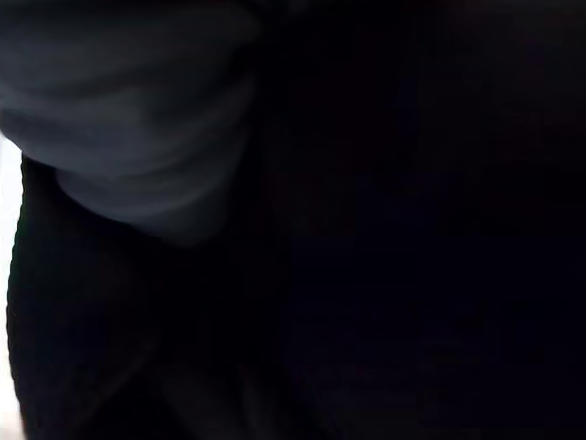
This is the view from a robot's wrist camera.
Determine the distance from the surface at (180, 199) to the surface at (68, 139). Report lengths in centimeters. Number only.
2.5
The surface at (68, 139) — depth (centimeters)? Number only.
6.4
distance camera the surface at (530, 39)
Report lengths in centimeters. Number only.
9.6
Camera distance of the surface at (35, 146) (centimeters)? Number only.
6.6
